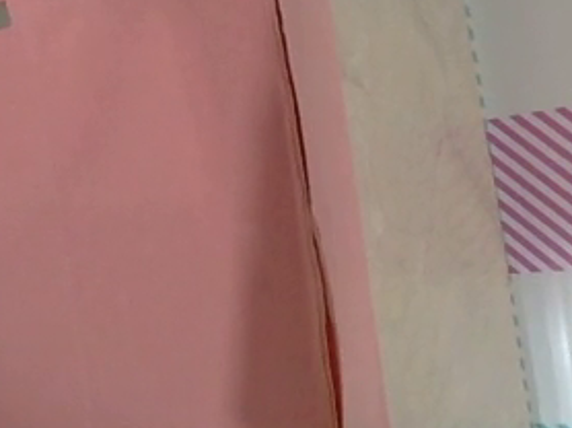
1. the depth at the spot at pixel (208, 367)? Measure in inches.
Roughly 6.0 inches.
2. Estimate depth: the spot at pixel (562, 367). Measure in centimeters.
43.4 centimeters or so.
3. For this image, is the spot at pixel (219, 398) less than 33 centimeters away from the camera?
yep
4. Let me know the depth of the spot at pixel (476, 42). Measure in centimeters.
Estimated at 43.1 centimeters.
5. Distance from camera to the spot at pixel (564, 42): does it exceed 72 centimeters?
nope
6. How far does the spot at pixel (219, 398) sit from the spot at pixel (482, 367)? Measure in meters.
Roughly 0.258 meters.
